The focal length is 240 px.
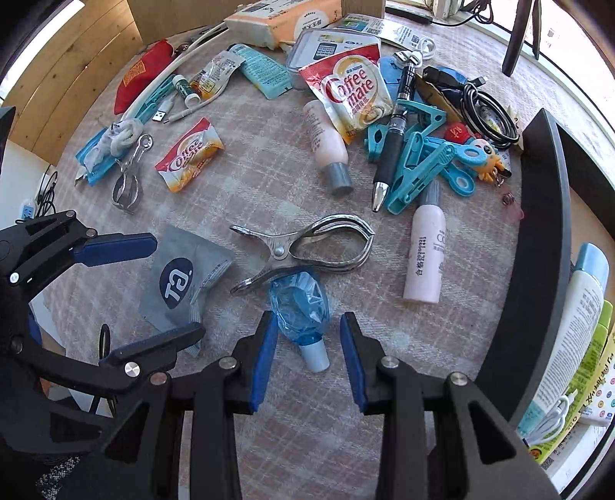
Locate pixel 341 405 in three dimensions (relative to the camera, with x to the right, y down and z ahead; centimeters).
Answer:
(2.1, 9.2, 12.6)

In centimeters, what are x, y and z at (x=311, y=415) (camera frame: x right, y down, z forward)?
(0.2, 10.1, 12.7)

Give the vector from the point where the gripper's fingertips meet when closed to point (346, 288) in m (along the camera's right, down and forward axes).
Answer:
(0.022, -0.019, 0.008)

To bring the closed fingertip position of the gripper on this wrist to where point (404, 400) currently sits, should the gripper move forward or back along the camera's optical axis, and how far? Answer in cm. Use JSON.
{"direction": "back", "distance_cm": 7.2}

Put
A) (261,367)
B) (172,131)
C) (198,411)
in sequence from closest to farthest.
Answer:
(198,411) → (261,367) → (172,131)

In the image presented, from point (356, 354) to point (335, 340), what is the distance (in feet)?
0.160

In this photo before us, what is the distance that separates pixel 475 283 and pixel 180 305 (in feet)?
0.646

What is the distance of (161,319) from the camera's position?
14.8 centimetres

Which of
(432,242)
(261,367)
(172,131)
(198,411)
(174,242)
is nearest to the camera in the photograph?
(198,411)

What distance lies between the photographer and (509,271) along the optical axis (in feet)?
0.391

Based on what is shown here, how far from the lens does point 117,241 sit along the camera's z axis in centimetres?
9.8

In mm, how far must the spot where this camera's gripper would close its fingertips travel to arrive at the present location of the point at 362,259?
46

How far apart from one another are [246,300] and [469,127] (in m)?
0.202

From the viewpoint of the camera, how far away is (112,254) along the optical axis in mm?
97

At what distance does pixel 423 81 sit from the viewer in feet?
0.444

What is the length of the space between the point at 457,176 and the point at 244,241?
15.0cm

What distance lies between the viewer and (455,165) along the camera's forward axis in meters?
0.128

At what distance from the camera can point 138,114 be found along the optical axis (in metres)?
0.192

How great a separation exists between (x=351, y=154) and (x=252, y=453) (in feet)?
0.750

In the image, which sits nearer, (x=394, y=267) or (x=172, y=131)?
(x=394, y=267)

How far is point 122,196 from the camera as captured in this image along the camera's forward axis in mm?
170

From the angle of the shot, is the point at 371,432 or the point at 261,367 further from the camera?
the point at 371,432

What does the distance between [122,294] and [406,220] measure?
24.1 cm

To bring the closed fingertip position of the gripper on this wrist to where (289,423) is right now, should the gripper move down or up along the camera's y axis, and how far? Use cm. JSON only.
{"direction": "down", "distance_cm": 7.3}

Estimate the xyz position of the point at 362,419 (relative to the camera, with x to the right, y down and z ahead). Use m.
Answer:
(0.035, 0.103, 0.122)

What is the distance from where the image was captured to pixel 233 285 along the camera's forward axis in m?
0.147

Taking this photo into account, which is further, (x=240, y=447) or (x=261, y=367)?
(x=240, y=447)
